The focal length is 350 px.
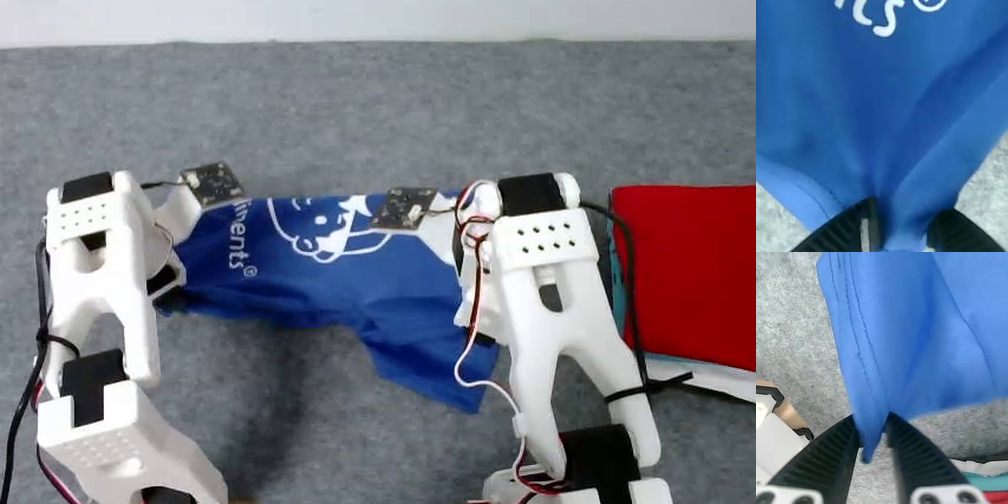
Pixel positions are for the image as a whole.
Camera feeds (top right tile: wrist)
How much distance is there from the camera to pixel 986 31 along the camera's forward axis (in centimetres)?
12.3

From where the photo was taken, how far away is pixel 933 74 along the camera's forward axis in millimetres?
129

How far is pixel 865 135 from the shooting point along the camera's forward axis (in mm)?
135

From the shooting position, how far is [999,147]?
0.483ft

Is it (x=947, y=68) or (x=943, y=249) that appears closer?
(x=943, y=249)

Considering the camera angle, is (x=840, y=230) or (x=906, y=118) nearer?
(x=840, y=230)

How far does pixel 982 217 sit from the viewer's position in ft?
0.521

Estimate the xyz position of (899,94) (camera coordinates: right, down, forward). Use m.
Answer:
(0.007, -0.012, 0.131)

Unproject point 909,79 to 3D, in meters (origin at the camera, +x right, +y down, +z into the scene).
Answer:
(0.010, -0.017, 0.130)

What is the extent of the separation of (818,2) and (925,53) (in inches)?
1.64

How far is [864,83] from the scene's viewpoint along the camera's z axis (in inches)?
5.18

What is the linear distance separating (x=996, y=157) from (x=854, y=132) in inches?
2.50

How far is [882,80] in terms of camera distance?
0.131m

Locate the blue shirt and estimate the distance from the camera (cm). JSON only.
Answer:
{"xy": [901, 101], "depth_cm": 13.2}

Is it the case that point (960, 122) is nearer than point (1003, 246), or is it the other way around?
point (960, 122)

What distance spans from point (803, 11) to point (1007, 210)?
0.395ft

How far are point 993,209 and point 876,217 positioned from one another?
6.5cm

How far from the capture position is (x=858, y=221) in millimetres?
115
